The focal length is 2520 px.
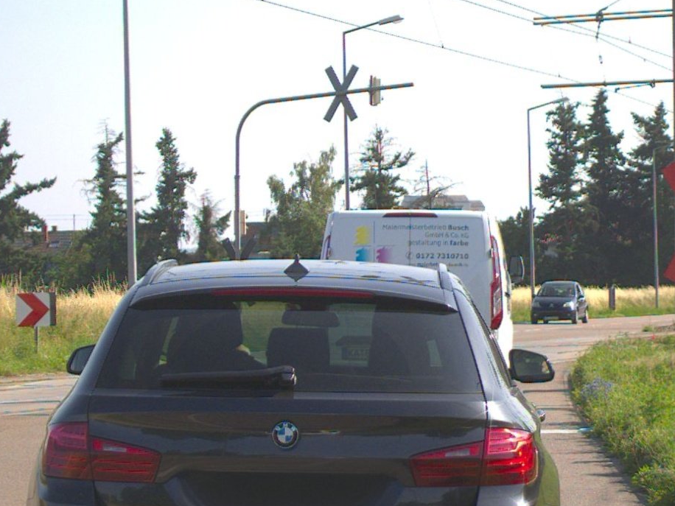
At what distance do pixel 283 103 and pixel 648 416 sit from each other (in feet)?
121

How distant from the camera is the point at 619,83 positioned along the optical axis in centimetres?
5775

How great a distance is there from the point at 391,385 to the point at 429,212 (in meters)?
16.0

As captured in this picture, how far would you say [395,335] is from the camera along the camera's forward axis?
7977 millimetres

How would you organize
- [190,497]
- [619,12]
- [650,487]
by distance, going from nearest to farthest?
[190,497] < [650,487] < [619,12]

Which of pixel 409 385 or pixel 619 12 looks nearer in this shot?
pixel 409 385

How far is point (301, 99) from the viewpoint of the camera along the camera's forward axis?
55.9 metres

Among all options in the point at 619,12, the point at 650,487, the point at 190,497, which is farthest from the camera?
the point at 619,12

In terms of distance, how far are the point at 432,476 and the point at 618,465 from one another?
408 inches

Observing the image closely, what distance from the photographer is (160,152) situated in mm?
45919

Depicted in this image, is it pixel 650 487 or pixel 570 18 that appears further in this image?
pixel 570 18

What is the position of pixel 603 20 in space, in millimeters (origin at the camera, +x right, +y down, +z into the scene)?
(6098, -5306, 57869)

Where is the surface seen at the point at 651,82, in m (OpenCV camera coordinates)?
(7.14, -3.84, 57.36)

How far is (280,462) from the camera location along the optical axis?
7.86 metres

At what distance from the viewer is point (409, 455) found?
7896 millimetres

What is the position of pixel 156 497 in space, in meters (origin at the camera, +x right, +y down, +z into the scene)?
(-0.57, 0.76, 7.91)

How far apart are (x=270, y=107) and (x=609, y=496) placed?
40917mm

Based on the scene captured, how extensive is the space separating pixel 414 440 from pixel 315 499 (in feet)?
1.18

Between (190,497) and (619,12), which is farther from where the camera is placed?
(619,12)

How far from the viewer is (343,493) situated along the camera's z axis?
7881 millimetres

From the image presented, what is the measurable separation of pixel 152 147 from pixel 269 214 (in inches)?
430

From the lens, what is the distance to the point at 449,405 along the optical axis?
796 centimetres

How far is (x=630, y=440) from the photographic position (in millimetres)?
19266
